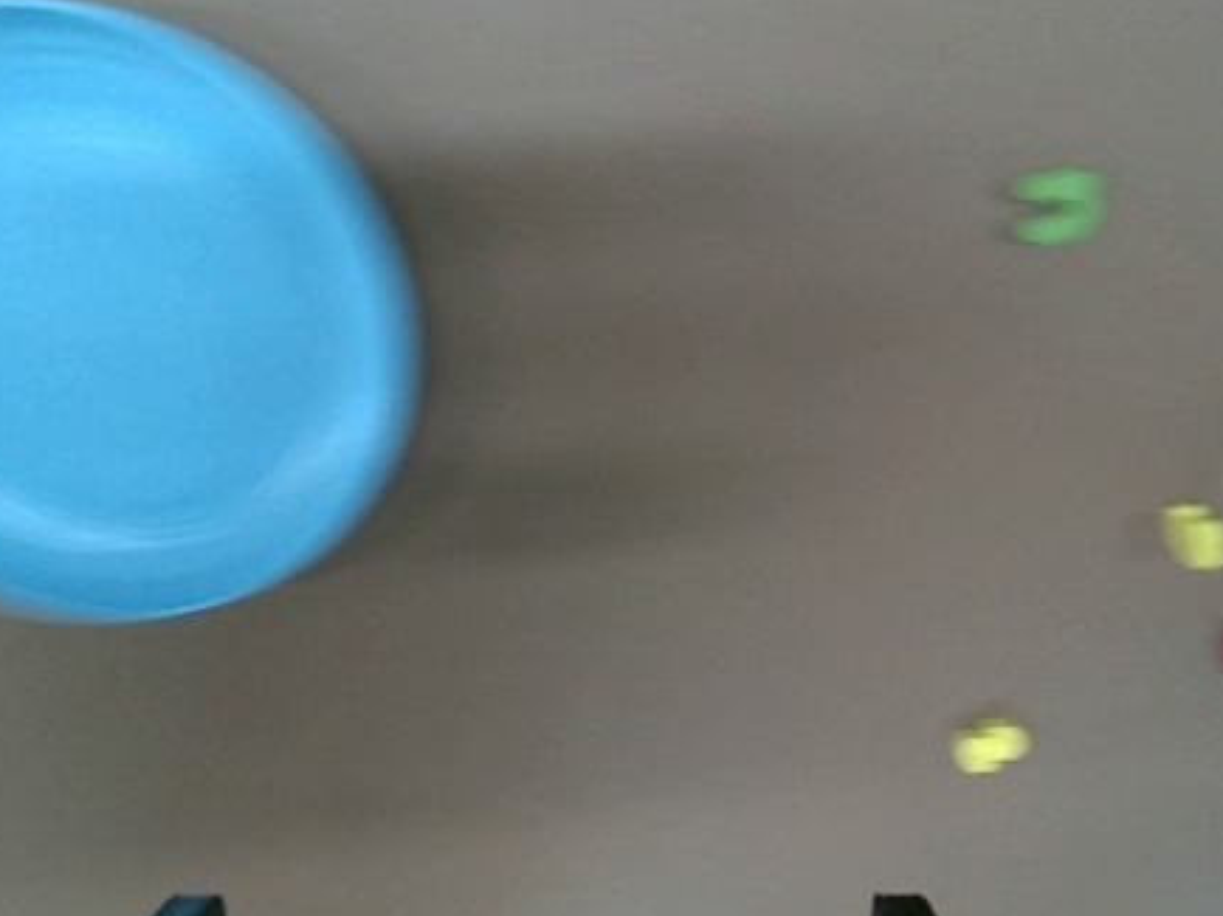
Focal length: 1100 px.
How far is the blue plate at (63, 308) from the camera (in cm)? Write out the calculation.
True size ~ 19.8 cm
Opposite edges: (64, 1), (64, 618)
Apparent size = 618 - 1 = 617 px
Depth = focal length * true size / apparent size = 1100 * 19.8 / 617 = 35.3 cm
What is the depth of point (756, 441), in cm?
40.6
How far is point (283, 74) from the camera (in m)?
0.334
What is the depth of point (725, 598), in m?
0.433
